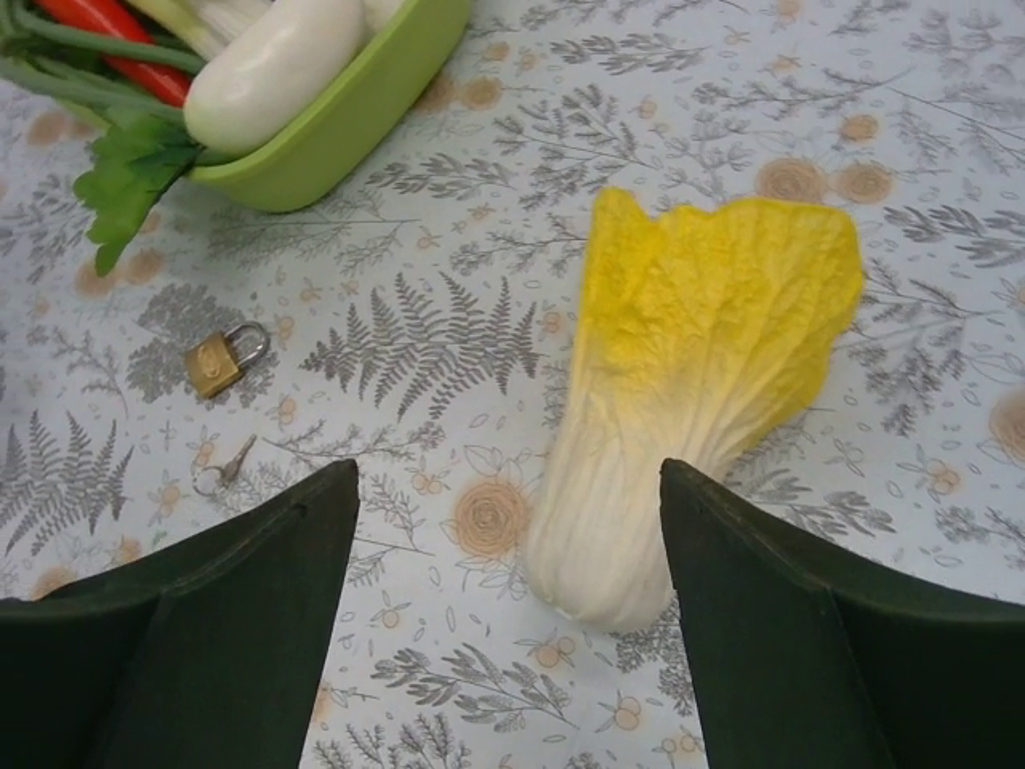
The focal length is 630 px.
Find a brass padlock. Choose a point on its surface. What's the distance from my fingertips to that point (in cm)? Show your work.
Where the fingertips would meet: pixel (507, 472), depth ≈ 14.9 cm
Brass padlock: pixel (215, 367), depth ≈ 41.0 cm
Forward = object depth - fingertip depth = 41.0 - 14.9 = 26.1 cm
Right of the fingertips ≈ -19.4 cm
Down from the fingertips ≈ -3.5 cm
Total distance = √(forward² + right² + down²) = √(26.1² + (-19.4)² + (-3.5)²) = 32.7 cm
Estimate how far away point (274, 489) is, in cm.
38.7
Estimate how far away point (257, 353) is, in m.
0.42
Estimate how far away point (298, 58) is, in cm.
35.6
